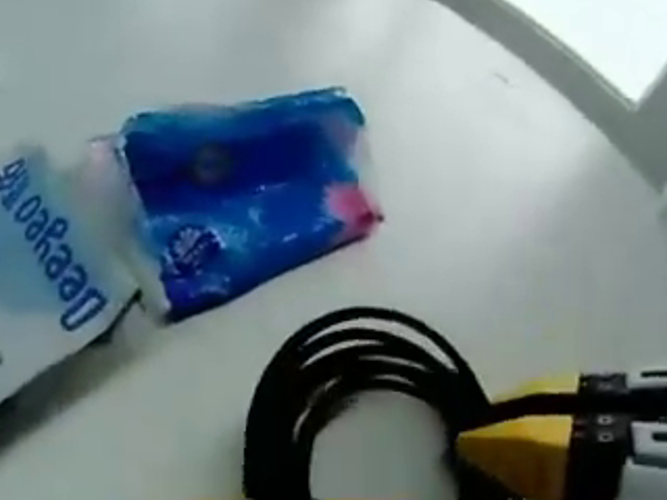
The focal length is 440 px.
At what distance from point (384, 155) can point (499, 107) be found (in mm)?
337

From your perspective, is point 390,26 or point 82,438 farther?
point 390,26

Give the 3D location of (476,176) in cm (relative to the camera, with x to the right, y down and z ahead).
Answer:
(11.8, -6.2, 35.0)

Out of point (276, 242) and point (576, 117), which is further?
point (576, 117)

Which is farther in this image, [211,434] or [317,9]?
[317,9]

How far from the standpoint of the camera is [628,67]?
1538 mm

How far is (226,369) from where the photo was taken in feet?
0.49

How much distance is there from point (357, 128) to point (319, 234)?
0.215 feet

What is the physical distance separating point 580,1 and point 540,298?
2.05 m

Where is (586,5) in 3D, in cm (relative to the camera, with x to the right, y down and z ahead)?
(117.7, -115.5, 156.9)

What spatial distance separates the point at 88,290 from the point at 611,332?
1.137 feet

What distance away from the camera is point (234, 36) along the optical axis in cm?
35.1

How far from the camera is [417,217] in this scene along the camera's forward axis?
0.27 metres

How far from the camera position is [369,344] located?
0.17 m

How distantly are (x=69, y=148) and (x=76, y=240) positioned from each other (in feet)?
0.29

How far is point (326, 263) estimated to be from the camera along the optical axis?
0.21 m

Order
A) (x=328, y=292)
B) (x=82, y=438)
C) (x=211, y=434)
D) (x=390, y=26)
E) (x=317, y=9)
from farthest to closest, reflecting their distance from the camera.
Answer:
(x=390, y=26) → (x=317, y=9) → (x=328, y=292) → (x=211, y=434) → (x=82, y=438)

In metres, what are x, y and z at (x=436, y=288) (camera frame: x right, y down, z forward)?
(0.055, 0.020, 0.229)

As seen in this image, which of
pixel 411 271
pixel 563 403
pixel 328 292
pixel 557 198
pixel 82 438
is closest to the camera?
pixel 82 438

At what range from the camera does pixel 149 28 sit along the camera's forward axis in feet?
1.01

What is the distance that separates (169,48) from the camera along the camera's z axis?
293 millimetres

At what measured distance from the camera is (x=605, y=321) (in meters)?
0.30

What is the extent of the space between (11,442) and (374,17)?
678 mm
